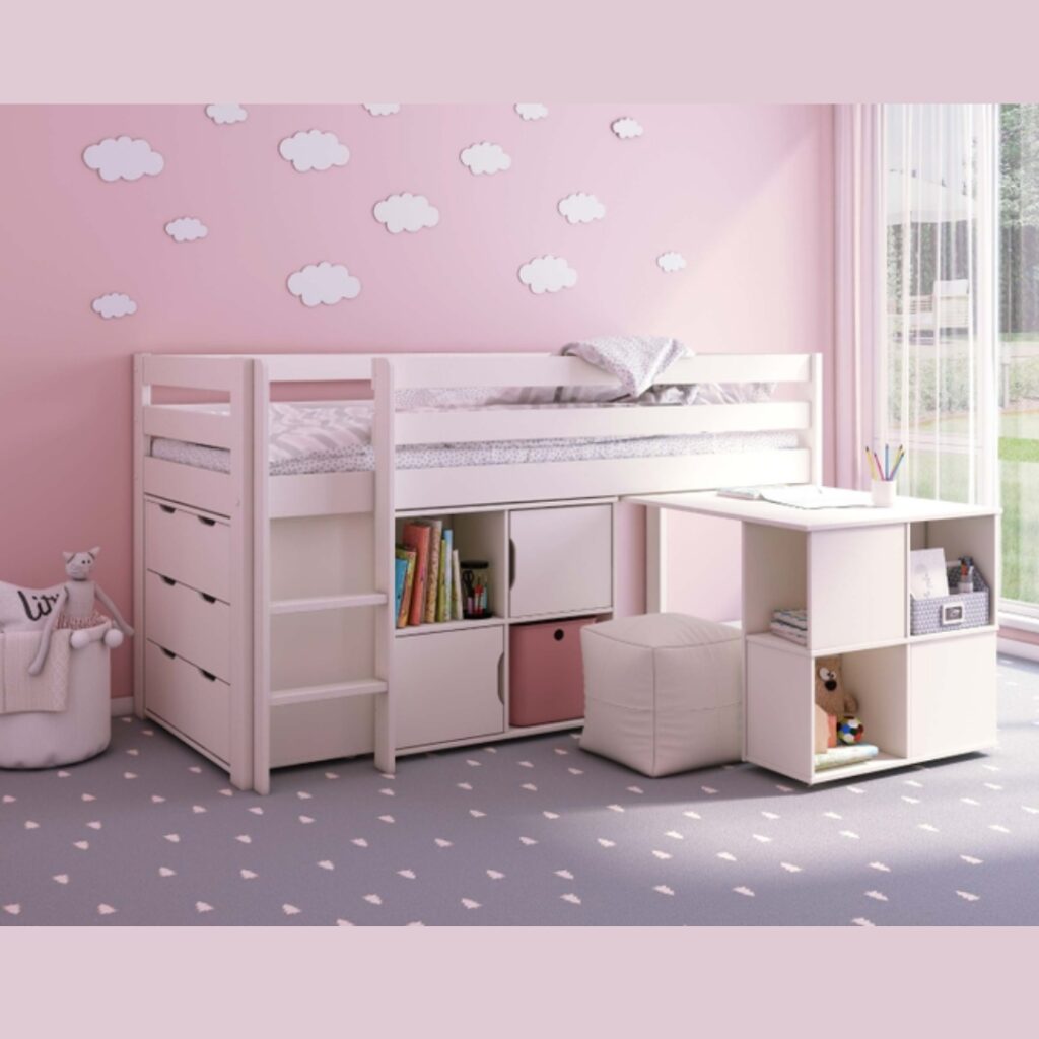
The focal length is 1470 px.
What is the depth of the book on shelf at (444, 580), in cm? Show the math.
Endpoints: (448, 528), (443, 621)
Real size ~ 23.7 cm
Size in the image = sqrt((448 - 443)**2 + (621 - 528)**2) = 93 px
Depth = focal length * real size / size in the image = 1470 * 23.7 / 93 = 374.6 cm
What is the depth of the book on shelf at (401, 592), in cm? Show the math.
Endpoints: (403, 549), (398, 627)
Real size ~ 19.6 cm
Size in the image = sqrt((403 - 398)**2 + (627 - 549)**2) = 78 px
Depth = focal length * real size / size in the image = 1470 * 19.6 / 78 = 369.4 cm
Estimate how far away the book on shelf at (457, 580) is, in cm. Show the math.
Endpoints: (456, 549), (457, 620)
Real size ~ 18.2 cm
Size in the image = sqrt((457 - 456)**2 + (620 - 549)**2) = 71 px
Depth = focal length * real size / size in the image = 1470 * 18.2 / 71 = 376.8 cm
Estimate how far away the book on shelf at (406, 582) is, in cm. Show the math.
Endpoints: (407, 549), (402, 627)
Real size ~ 19.7 cm
Size in the image = sqrt((407 - 402)**2 + (627 - 549)**2) = 78 px
Depth = focal length * real size / size in the image = 1470 * 19.7 / 78 = 371.3 cm
